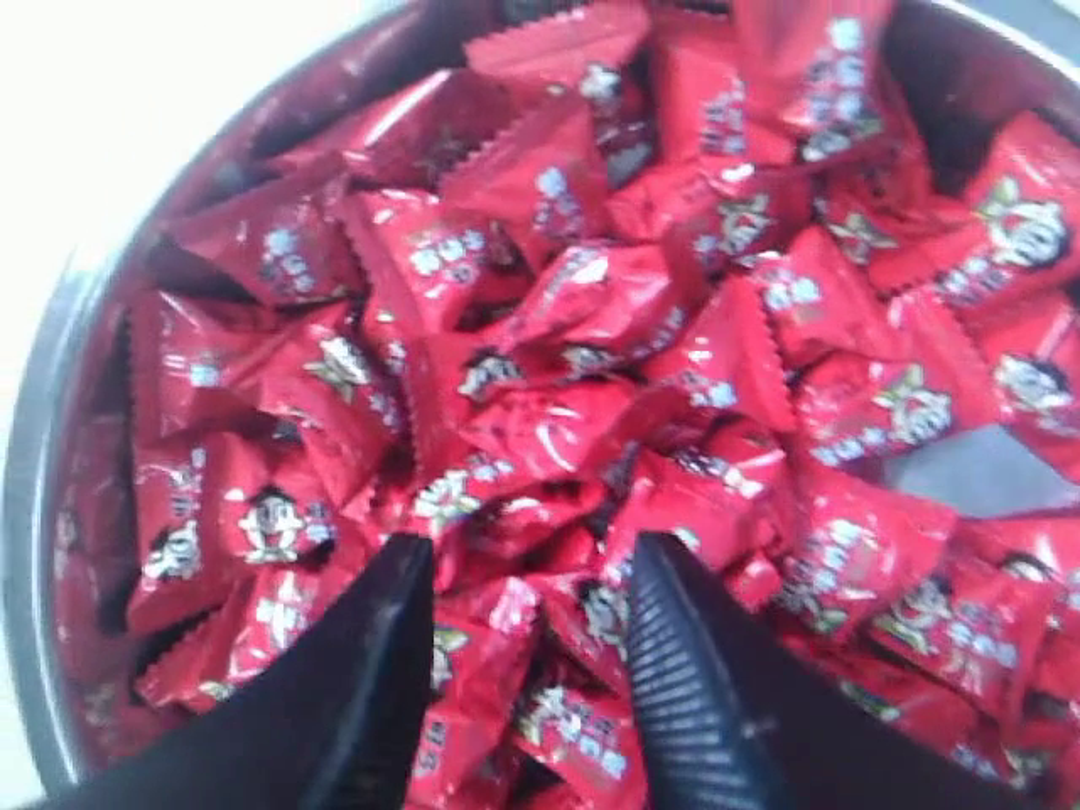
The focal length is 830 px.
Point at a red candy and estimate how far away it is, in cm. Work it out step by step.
Position in the image: (868, 544)
Edge pixels: (833, 637), (882, 489)
Size in pixels = √((882 - 833)² + (637 - 489)²) = 156 px
Physical size ≈ 3.0 cm
Depth = focal length × physical size / size in pixels = 830 × 3.0 / 156 = 16.0 cm
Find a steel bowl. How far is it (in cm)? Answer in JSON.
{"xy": [972, 63], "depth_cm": 13.4}
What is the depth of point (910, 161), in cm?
14.6
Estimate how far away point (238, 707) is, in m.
0.07
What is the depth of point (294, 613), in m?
0.17
